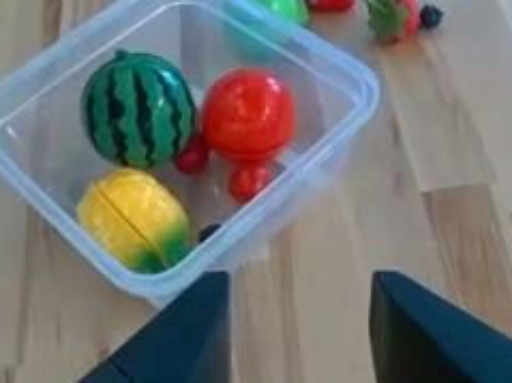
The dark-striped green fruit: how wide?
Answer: 6.2 centimeters.
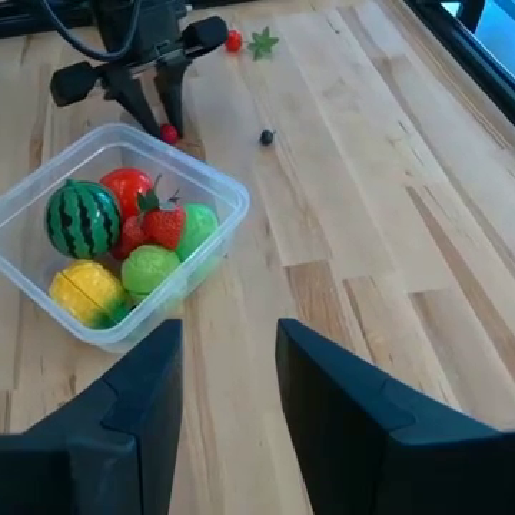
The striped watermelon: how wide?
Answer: 5.8 centimeters.
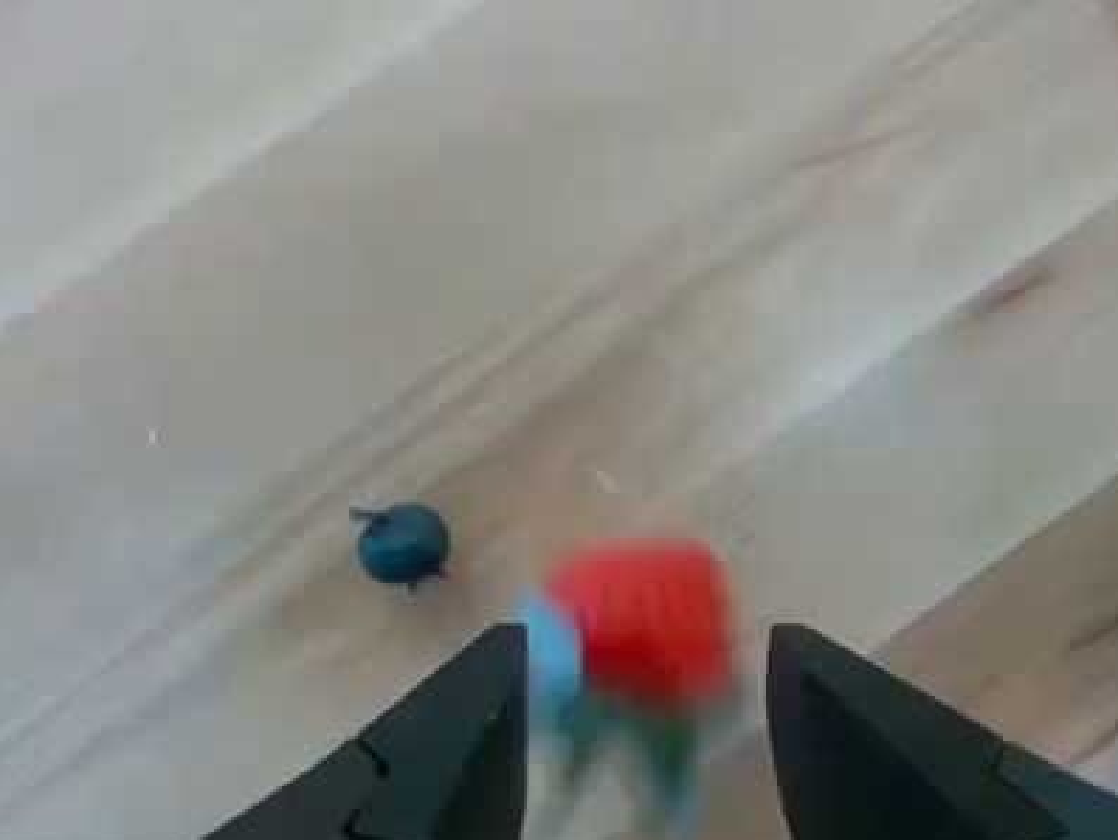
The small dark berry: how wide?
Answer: 1.5 centimeters.
